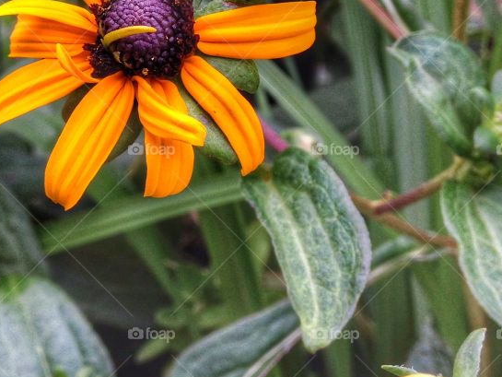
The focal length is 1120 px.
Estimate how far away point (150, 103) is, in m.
0.181
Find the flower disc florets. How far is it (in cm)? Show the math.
Location: (146, 29)
Edges: (91, 49), (193, 15)
Apparent size = sqrt((193 - 91)^2 + (49 - 15)^2) = 108 px
Physical size ≈ 1.8 cm
Depth = focal length * physical size / apparent size = 1120 * 1.8 / 108 = 18.7 cm
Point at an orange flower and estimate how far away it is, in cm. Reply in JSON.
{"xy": [137, 53], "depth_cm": 18.1}
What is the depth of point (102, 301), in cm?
33.2
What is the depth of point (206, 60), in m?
0.190
